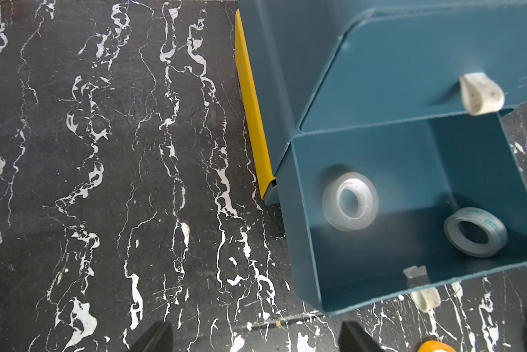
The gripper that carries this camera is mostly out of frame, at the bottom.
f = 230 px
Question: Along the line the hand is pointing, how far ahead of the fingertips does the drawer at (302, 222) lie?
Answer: 0.071 m in the pointing direction.

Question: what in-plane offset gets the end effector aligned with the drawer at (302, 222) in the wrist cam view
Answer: Adjust 0.030 m to the right and 0.006 m up.

